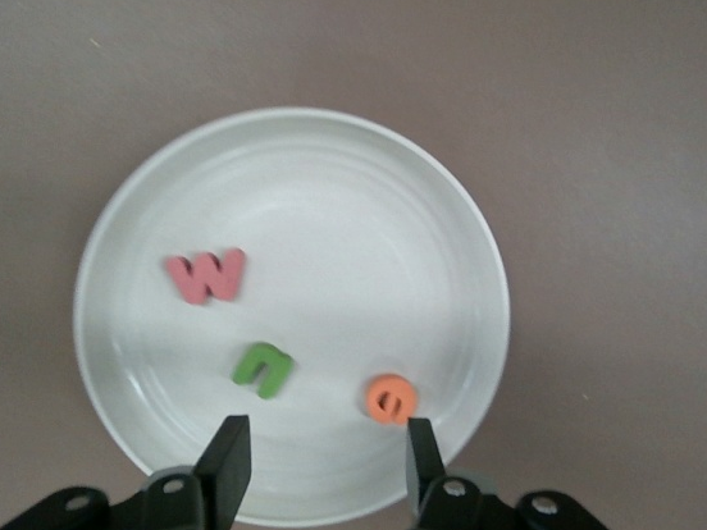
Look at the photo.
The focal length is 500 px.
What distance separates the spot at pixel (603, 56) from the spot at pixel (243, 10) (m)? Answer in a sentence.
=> The spot at pixel (603, 56) and the spot at pixel (243, 10) sit about 0.179 meters from each other.
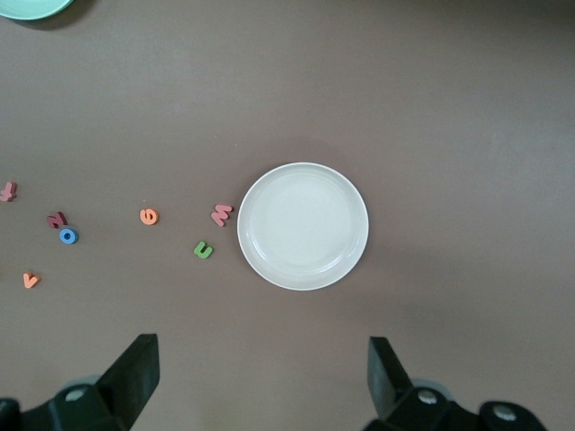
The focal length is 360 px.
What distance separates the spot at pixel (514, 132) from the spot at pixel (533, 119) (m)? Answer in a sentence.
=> The spot at pixel (514, 132) and the spot at pixel (533, 119) sit about 0.032 meters from each other.
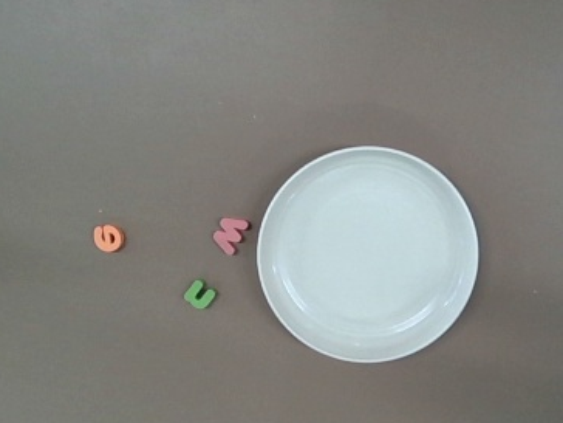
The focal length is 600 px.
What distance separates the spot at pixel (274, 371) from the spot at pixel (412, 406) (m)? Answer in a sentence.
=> The spot at pixel (274, 371) and the spot at pixel (412, 406) sit about 0.140 meters from each other.
